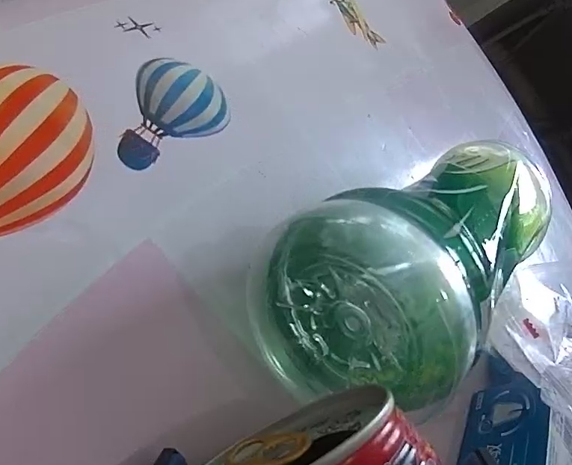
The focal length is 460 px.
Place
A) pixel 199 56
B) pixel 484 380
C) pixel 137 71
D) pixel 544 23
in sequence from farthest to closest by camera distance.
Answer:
pixel 544 23 > pixel 484 380 > pixel 199 56 > pixel 137 71

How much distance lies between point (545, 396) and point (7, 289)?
7.52 inches

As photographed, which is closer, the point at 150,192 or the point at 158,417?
the point at 158,417

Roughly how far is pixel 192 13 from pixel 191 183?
3.99 inches

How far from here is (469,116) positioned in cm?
37.6

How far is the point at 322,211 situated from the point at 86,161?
0.077 m

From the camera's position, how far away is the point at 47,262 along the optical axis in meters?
0.116

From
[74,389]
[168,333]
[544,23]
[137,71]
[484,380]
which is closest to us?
[74,389]

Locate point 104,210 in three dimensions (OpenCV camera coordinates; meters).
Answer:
(-0.055, -0.009, 0.135)

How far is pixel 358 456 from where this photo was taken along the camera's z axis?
0.243 feet

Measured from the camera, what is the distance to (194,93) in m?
0.180

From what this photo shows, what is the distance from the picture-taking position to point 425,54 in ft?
1.232

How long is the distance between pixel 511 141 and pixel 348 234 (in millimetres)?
398

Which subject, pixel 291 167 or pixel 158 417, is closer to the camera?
pixel 158 417

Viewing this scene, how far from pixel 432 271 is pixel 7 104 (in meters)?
0.139

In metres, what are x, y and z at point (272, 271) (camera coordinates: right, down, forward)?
(-0.004, 0.011, 0.132)

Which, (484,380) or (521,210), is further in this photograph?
(484,380)

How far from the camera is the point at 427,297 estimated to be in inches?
4.36

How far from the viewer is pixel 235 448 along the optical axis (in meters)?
0.103

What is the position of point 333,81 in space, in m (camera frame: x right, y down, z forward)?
(0.025, -0.087, 0.251)

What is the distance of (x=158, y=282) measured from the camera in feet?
0.444

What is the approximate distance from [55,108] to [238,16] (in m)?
0.122

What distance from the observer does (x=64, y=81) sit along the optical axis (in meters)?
0.144
